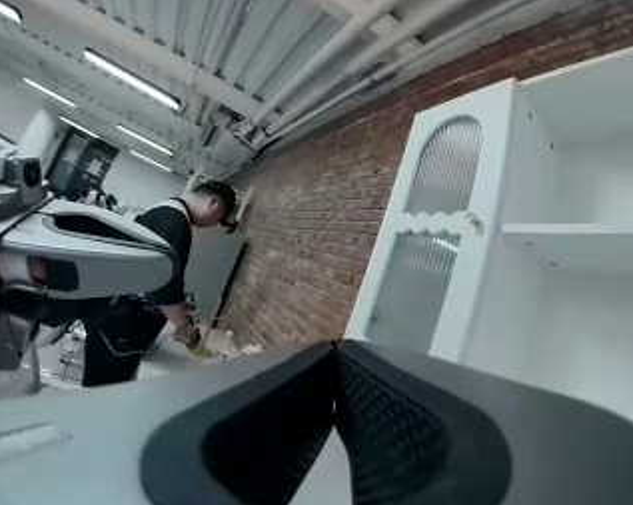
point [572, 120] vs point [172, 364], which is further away Point [172, 364]
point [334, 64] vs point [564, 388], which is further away Point [334, 64]
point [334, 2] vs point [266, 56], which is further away Point [266, 56]
